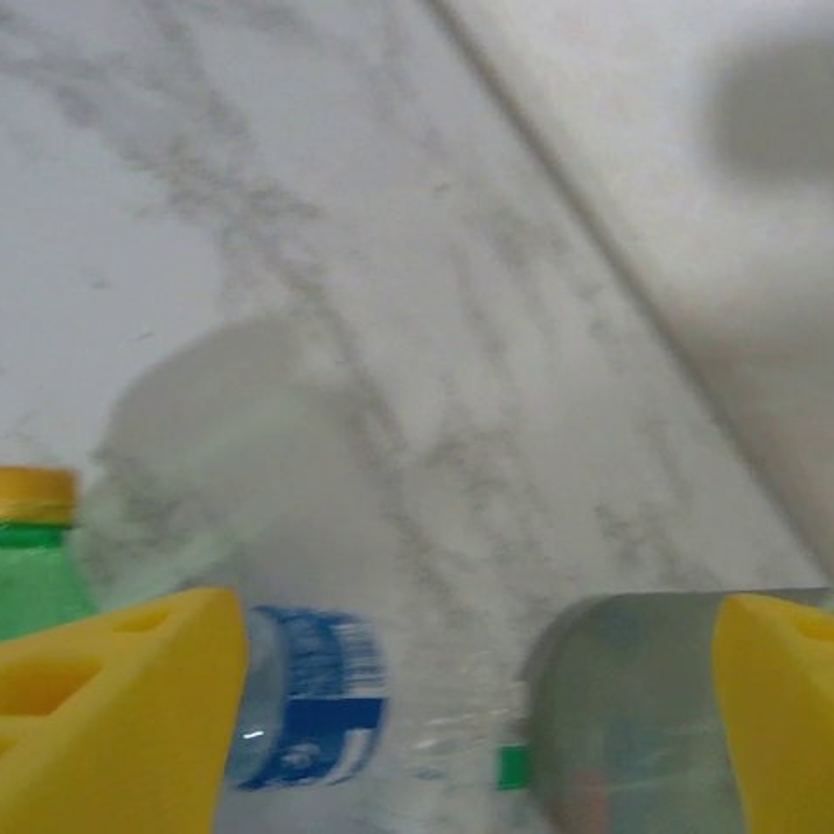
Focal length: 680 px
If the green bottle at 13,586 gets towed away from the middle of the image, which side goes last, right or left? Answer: right
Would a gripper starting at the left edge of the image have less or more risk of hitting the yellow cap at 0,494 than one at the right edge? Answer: more
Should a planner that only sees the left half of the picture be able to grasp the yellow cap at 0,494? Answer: yes
